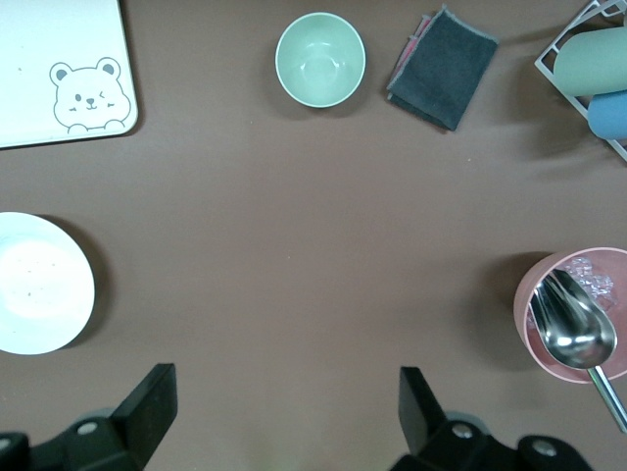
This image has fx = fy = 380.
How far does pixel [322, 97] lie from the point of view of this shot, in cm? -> 54.8 cm
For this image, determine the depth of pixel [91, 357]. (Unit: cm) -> 63.0 cm
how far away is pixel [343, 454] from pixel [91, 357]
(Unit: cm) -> 46.1 cm
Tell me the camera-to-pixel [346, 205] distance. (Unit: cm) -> 58.9 cm
